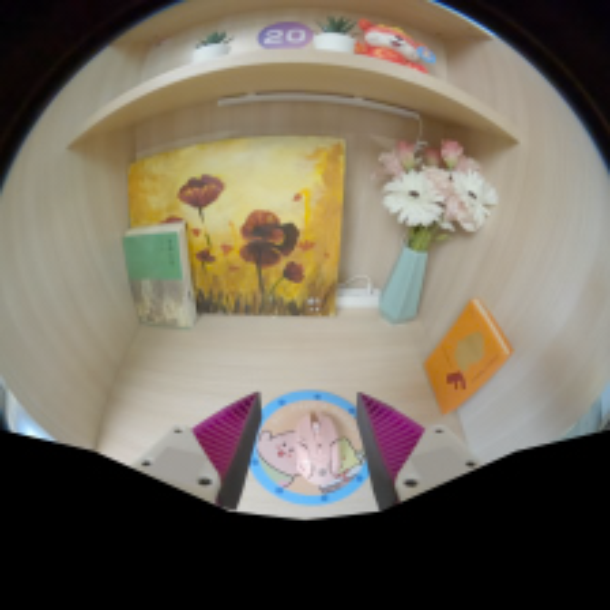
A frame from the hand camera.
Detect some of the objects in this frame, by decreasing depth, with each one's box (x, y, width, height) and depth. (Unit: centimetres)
- white power strip: [335, 289, 46, 19]; 59.5 cm
- light blue vase: [379, 248, 49, 76]; 50.5 cm
- poppy flower painting: [128, 136, 218, 180]; 44.8 cm
- green book: [123, 223, 73, 104]; 43.8 cm
- orange book: [425, 300, 87, 114]; 32.0 cm
- round blue coaster: [251, 389, 117, 118]; 27.9 cm

